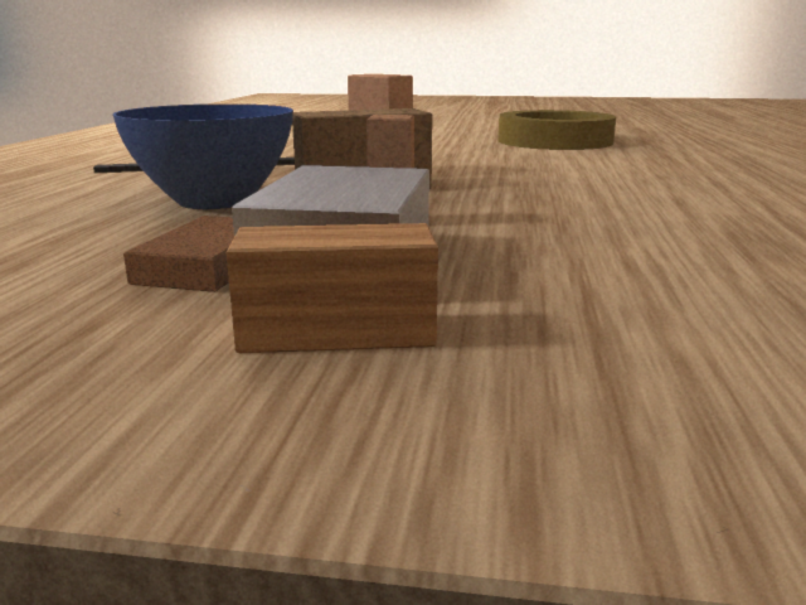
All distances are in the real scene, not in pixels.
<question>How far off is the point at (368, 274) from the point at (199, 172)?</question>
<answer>20 cm.</answer>
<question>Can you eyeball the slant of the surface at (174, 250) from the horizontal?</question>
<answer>2°.</answer>
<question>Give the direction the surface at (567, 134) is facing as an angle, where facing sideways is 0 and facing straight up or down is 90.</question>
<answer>0°.</answer>
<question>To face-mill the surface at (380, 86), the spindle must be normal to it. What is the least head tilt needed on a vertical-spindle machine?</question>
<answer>90°.</answer>
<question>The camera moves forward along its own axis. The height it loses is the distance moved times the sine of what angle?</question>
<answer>21°.</answer>
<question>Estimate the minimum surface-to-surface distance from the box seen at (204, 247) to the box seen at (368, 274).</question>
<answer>3 cm.</answer>
